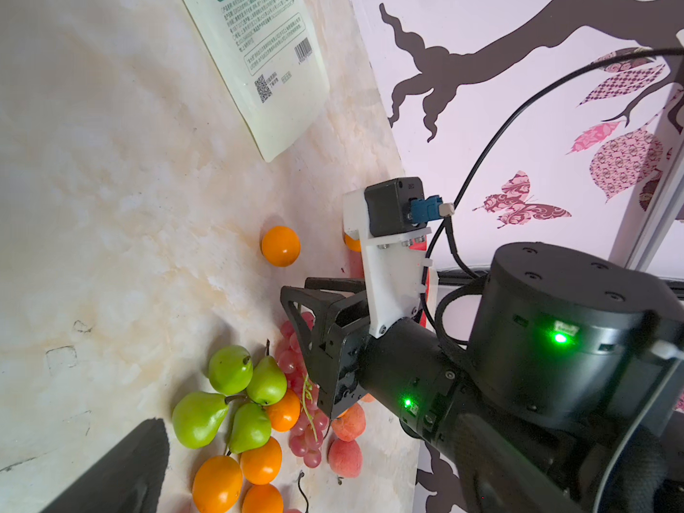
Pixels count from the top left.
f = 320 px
Input: With x increasing rightward, is the step dx from the green pear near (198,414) to the image centre positive?
(A) yes
(B) no
Output: A
Input: To slide the green pear to the horizontal centre of the photo, which way should it move, left or right?
(A) right
(B) left
Output: A
Input: Suppose the picture were reflected as in a mirror. Where would the white pouch sit relative to the gripper, right or left?
(A) right
(B) left
Output: A
